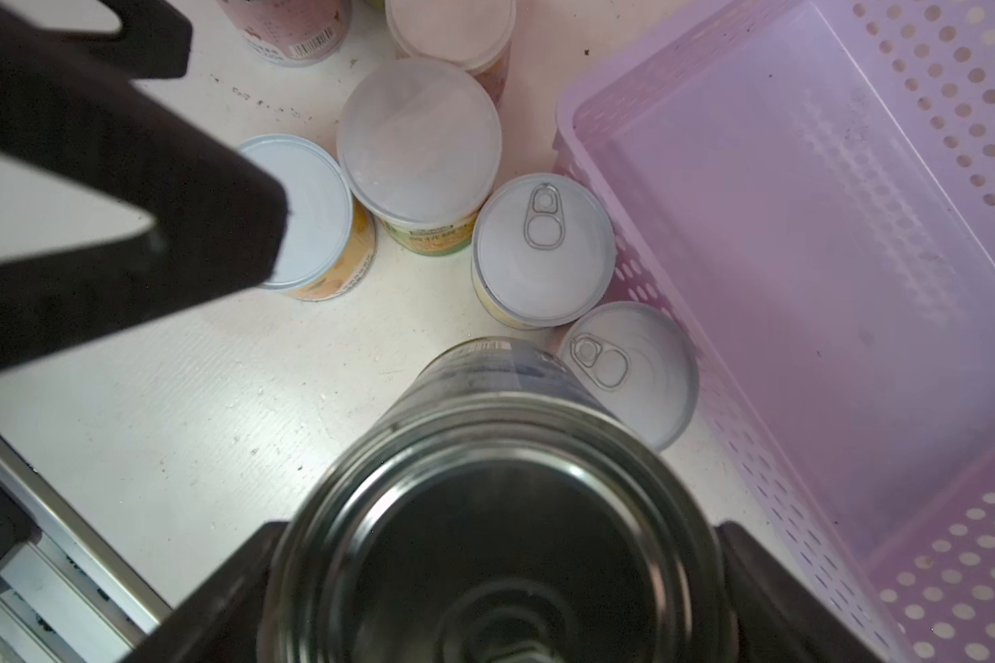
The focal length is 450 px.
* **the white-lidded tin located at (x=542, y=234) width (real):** 75 mm.
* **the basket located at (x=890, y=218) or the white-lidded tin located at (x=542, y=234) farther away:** The basket.
